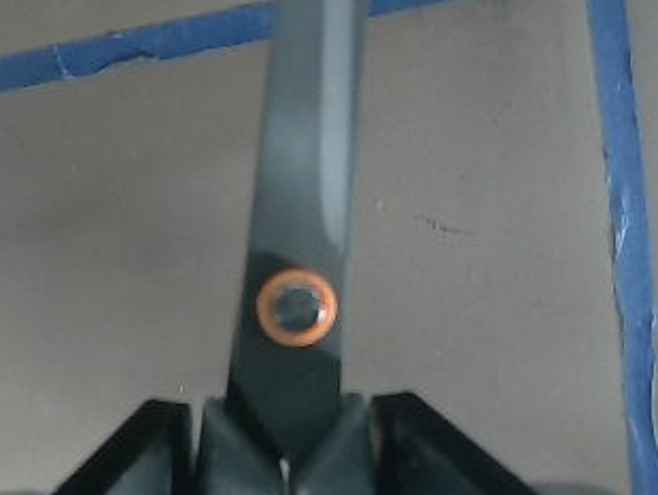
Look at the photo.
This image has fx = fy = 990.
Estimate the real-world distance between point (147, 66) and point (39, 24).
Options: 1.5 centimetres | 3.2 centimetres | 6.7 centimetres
3.2 centimetres
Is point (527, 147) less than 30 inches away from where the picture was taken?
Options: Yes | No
Yes
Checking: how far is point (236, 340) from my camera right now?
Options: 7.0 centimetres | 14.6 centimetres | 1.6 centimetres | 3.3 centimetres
14.6 centimetres
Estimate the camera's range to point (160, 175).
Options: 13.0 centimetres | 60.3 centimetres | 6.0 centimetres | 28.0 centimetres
28.0 centimetres
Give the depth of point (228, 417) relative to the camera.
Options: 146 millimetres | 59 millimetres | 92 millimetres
146 millimetres
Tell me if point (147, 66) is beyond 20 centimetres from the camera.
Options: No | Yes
Yes
